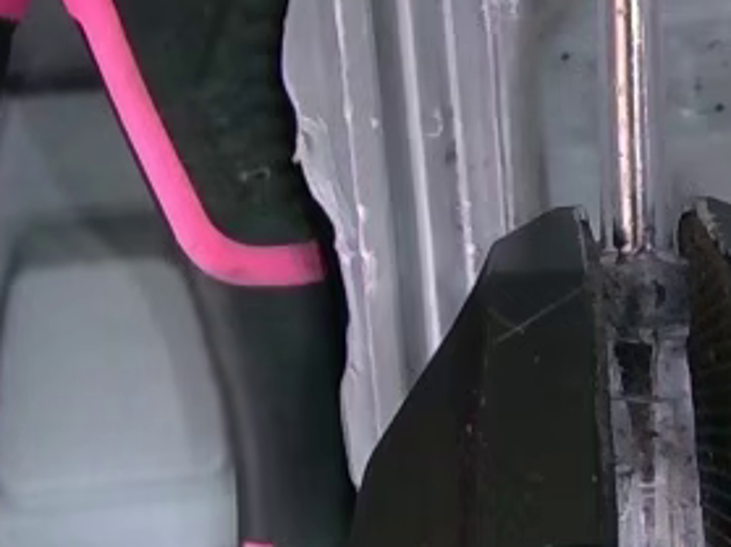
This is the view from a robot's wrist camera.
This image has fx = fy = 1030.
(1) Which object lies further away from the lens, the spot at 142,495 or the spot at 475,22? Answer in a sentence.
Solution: From the camera's viewpoint, the farther of the spot at 142,495 and the spot at 475,22 is the spot at 142,495.
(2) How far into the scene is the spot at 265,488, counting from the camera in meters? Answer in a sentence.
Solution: The distance from the camera to the spot at 265,488 is 0.115 m.
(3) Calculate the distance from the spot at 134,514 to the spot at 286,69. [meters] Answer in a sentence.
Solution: The spot at 134,514 and the spot at 286,69 sit about 0.053 m from each other.
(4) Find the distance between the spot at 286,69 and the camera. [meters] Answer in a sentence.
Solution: From the viewpoint of this photo, the spot at 286,69 is 0.109 m away.
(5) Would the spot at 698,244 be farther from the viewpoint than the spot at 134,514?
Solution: no
